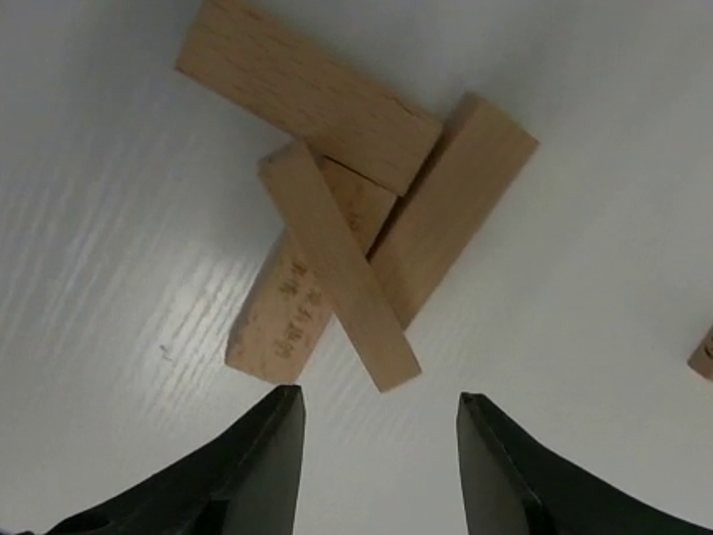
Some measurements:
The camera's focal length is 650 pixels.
How far is pixel (x=285, y=239) from where the picture was taken? Report lengths in m. Round it. Digits only. -> 0.20
Estimate the distance between the camera and pixel (x=697, y=307). Report lengths in m. Round it. Digits only. -> 0.24
Would pixel (x=677, y=346) be more than 0.1m from the camera in this shot? -> yes
Measure the straight-line distance from pixel (x=285, y=239) to pixel (x=450, y=302). Report lengths in m. Round it. Digits only. -> 0.06
Along the viewing direction, how far away is pixel (x=450, y=302)? Report lengths in m. Round it. Digits only. -> 0.23
So how far is pixel (x=603, y=468) from pixel (x=348, y=473)? Report lengths in m. Round it. Digits only. -> 0.11
How far would I have to move to get from pixel (x=163, y=417) to pixel (x=677, y=346) in a straight line? Report lengths in m. Round it. Digits only. -> 0.20
Estimate how far from the lens pixel (x=348, y=473) is. Report lengths in m. Round it. Digits only. -> 0.25
